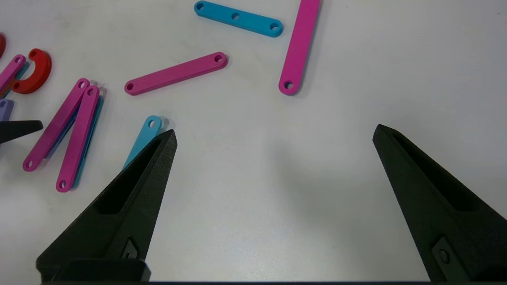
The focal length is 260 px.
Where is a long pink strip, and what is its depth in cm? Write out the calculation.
Location: (55, 128)
Edges: (26, 171), (87, 80)
Apparent span = √((87 − 26)² + (171 − 80)²) = 110 px
Real span ≈ 13.0 cm
Depth = focal length × real span / apparent span = 260 × 13.0 / 110 = 30.7 cm
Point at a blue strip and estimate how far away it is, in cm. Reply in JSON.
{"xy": [259, 24], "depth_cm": 28.3}
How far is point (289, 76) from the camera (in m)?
0.25
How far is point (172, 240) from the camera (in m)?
0.25
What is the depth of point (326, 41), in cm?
26.8
